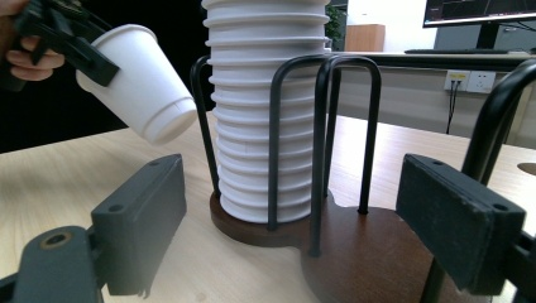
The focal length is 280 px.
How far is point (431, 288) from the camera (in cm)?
12.3
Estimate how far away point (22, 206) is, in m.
0.259
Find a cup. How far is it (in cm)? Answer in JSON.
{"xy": [146, 96], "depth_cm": 25.2}
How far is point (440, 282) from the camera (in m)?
0.120
